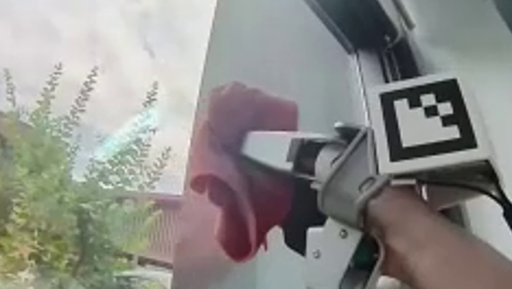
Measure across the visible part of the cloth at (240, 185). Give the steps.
Real span ≈ 15.8 cm
Opposite edges: (236, 259), (247, 87)
Span in pixels = sqrt((247 - 236)^2 + (259 - 87)^2) = 172 px
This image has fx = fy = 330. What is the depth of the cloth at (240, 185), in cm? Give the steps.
Depth = focal length * real span / span in pixels = 330 * 15.8 / 172 = 30.3 cm
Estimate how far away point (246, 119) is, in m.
0.299
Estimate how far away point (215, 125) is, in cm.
28.8
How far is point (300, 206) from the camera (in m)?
0.279
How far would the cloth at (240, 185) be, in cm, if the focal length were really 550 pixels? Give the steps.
Depth = focal length * real span / span in pixels = 550 * 15.8 / 172 = 50.5 cm
